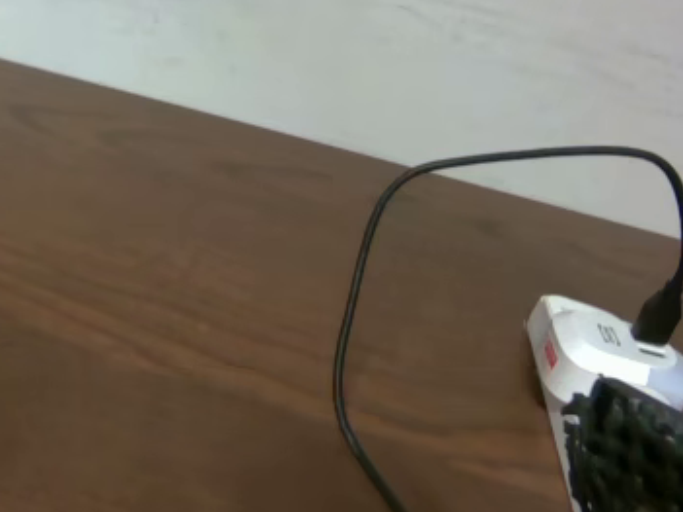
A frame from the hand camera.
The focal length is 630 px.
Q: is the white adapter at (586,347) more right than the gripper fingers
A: Yes
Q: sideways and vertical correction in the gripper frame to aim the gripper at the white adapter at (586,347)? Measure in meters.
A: right 0.172, then down 0.124
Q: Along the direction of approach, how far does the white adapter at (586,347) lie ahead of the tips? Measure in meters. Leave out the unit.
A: 0.194
